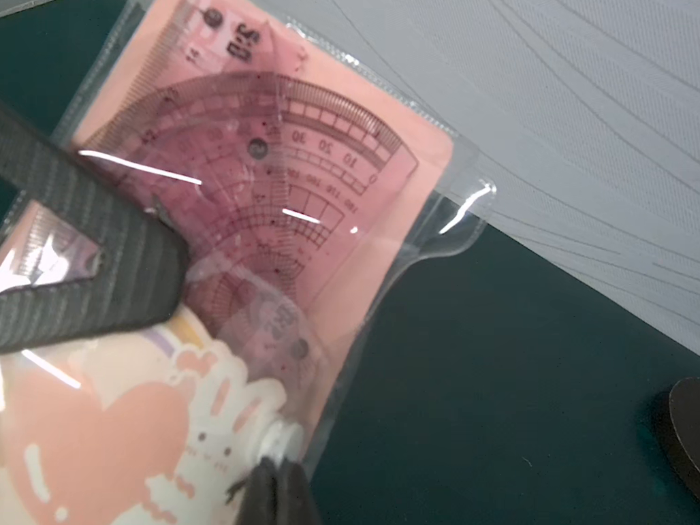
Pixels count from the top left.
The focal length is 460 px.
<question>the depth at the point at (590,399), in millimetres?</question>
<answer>497 mm.</answer>
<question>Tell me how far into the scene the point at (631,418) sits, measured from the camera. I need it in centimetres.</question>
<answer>50.3 cm.</answer>
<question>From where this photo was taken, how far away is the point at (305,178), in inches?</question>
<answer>4.5 in.</answer>
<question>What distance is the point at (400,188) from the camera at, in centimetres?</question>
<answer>12.3 cm.</answer>
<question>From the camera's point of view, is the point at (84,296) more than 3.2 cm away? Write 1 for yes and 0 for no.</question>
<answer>1</answer>
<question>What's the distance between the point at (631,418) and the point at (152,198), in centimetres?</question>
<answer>52.9 cm.</answer>
